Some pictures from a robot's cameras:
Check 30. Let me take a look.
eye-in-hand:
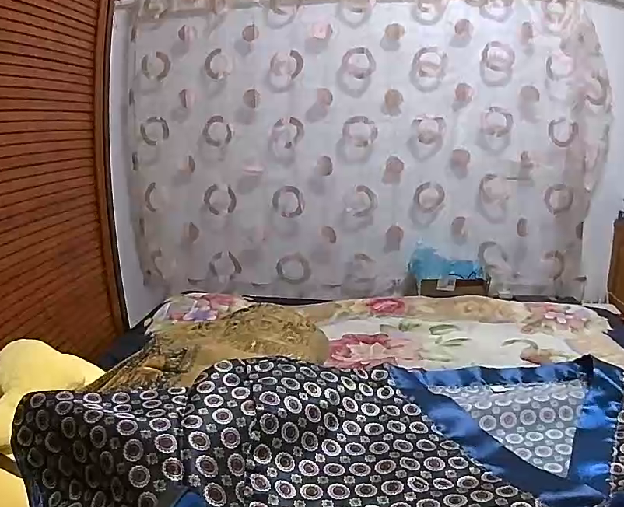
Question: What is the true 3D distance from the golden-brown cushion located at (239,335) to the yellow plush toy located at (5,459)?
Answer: 1.1 feet

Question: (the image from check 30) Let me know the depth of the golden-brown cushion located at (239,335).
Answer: 1.6 feet

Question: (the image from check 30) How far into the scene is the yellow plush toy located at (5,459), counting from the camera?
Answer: 1.5 feet

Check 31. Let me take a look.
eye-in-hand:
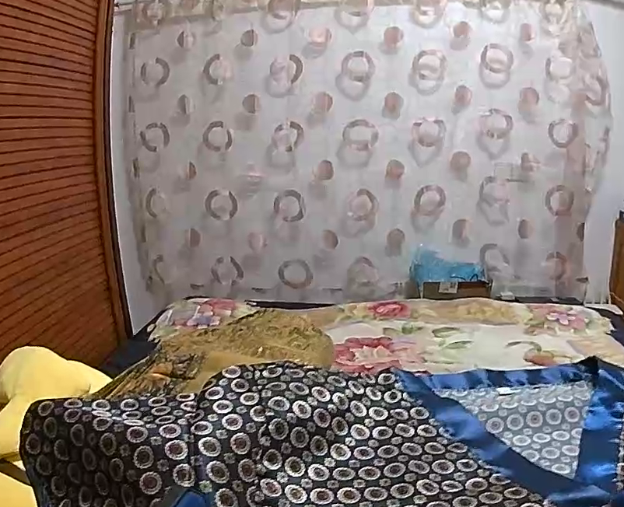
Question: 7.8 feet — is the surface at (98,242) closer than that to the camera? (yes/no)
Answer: Yes

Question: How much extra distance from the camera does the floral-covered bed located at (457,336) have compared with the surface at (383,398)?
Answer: 2.9 feet

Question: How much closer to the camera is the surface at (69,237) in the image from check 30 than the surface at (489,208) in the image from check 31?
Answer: 3.3 feet

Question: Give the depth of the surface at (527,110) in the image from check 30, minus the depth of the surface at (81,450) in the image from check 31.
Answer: 5.6 feet

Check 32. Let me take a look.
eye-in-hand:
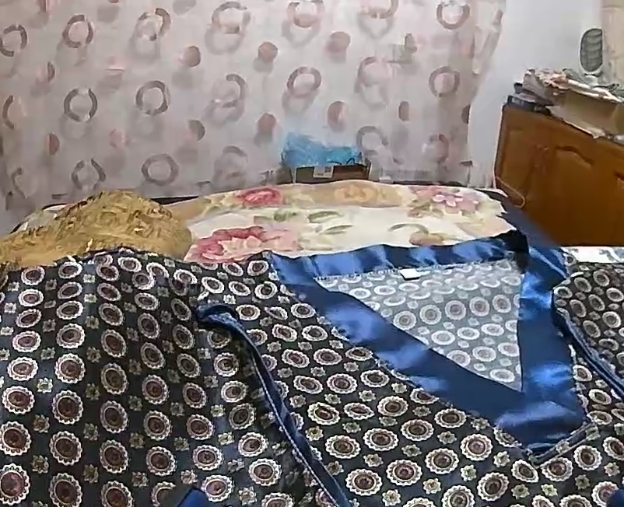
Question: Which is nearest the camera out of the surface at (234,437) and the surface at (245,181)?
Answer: The surface at (234,437)

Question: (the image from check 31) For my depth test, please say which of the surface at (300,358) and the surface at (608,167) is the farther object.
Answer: The surface at (608,167)

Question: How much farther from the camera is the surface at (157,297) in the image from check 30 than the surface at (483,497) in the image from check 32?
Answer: 7.3 feet

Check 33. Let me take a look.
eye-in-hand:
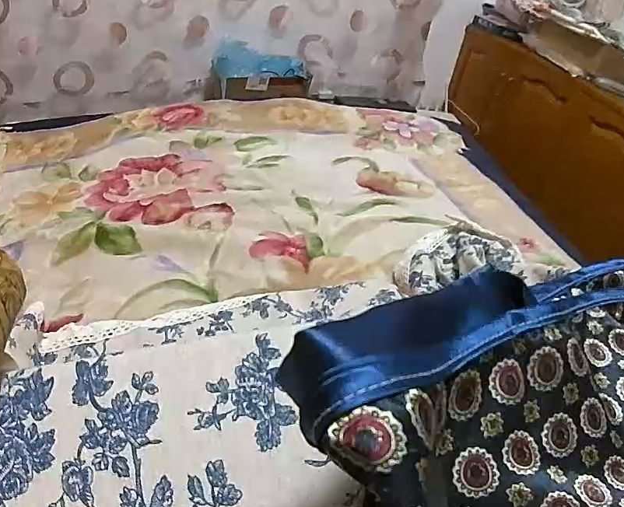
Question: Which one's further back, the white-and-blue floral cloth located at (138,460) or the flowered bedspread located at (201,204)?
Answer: The flowered bedspread

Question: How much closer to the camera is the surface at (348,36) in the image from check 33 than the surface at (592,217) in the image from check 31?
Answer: 0.9 feet

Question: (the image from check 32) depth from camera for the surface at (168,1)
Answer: 5.7 feet

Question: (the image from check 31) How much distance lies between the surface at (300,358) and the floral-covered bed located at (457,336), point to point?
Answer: 3.1 feet

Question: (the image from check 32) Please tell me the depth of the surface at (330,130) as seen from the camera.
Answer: 6.9 feet

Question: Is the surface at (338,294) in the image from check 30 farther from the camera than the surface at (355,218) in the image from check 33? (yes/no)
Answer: Yes

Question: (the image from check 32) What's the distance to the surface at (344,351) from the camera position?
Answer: 0.9 feet

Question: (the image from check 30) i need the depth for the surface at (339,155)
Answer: 7.1 feet

